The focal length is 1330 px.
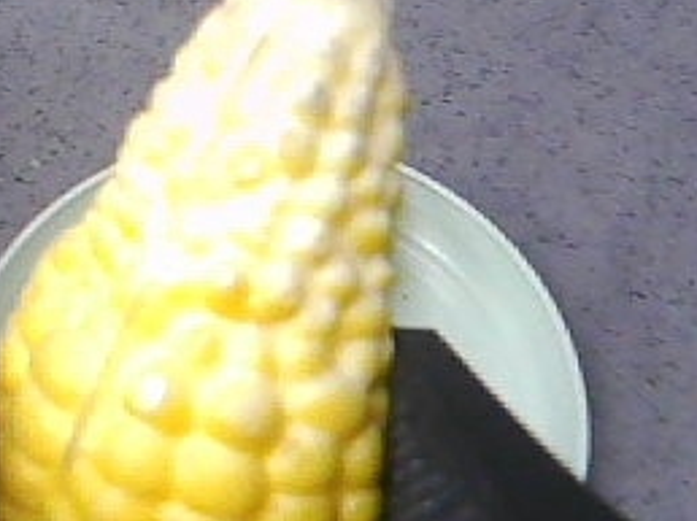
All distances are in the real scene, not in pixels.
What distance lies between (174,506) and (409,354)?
0.97 inches

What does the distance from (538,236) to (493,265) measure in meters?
0.041

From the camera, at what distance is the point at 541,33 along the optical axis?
551 millimetres

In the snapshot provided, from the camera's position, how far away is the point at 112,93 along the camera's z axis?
521 millimetres

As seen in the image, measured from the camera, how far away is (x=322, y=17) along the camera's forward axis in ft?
0.363

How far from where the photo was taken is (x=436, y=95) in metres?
0.531

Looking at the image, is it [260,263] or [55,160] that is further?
[55,160]

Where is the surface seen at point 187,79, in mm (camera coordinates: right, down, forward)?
(-14, -15, 113)

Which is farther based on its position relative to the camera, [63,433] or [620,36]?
[620,36]

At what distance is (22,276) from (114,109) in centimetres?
9.4

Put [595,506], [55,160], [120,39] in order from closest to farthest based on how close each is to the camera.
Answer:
[595,506] → [55,160] → [120,39]

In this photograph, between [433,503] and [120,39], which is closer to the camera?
[433,503]

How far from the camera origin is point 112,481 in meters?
0.101

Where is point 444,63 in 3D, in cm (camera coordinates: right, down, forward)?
(3.9, -7.9, 54.0)

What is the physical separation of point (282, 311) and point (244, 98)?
0.018m

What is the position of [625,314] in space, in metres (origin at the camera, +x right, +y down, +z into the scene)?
(0.094, 0.017, 0.484)

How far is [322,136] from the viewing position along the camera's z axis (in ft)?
0.356

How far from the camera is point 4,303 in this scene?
446 mm

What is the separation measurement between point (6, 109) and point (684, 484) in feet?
0.906

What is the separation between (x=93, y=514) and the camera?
0.102 metres

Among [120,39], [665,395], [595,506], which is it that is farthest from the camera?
[120,39]

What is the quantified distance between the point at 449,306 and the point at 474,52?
12.7 cm

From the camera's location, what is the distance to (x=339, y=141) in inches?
4.28
